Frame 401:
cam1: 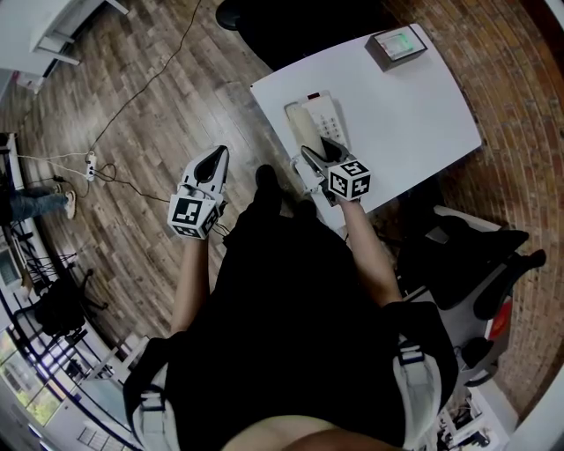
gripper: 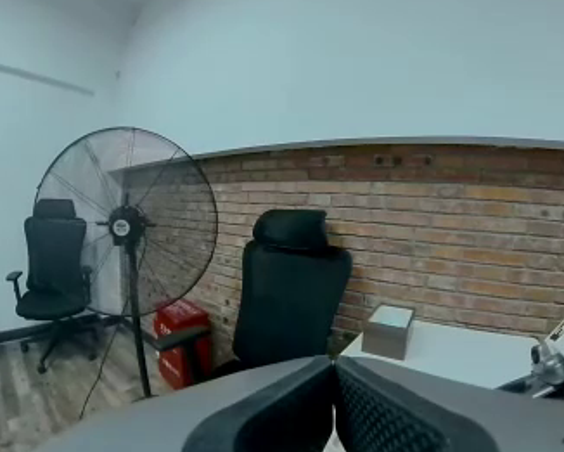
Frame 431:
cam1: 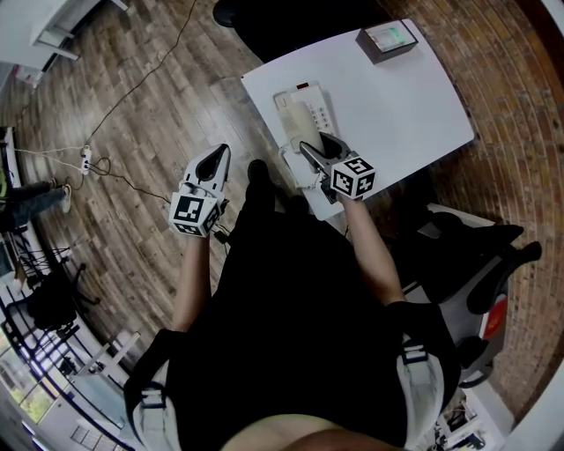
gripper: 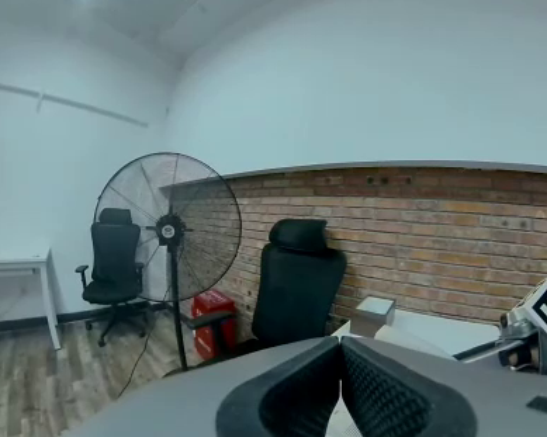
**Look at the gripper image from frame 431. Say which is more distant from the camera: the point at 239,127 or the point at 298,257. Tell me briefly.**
The point at 239,127, I'd say.

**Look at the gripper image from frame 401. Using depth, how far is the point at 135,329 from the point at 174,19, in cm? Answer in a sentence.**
It's about 207.7 cm.

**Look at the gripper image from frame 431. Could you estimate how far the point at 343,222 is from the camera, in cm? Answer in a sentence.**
The camera is 104.2 cm from the point at 343,222.

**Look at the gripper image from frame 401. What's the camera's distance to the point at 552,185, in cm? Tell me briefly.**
Estimated at 60.3 cm.

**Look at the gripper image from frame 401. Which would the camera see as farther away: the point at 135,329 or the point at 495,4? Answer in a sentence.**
The point at 135,329 is further away.

